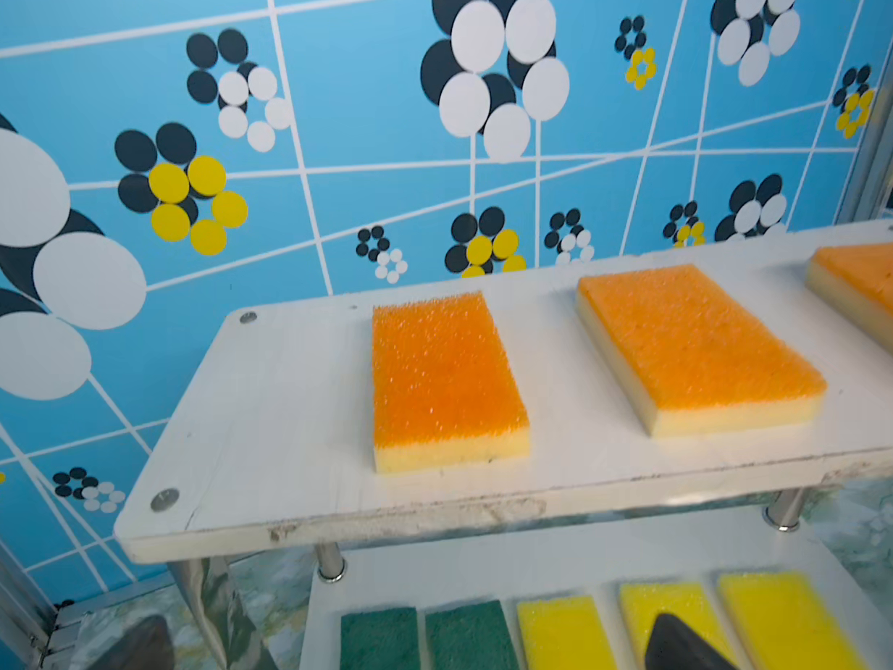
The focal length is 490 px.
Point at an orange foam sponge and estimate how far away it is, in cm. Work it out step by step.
Pixel: (450, 411)
Endpoints: (375, 390), (511, 373)
Size in pixels = sqrt((511 - 375)**2 + (390 - 373)**2) = 137 px
True size ~ 6.6 cm
Distance from the camera = focal length * true size / size in pixels = 490 * 6.6 / 137 = 23.6 cm
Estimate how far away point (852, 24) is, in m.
0.587
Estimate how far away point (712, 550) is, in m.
0.473
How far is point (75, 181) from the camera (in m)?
0.423
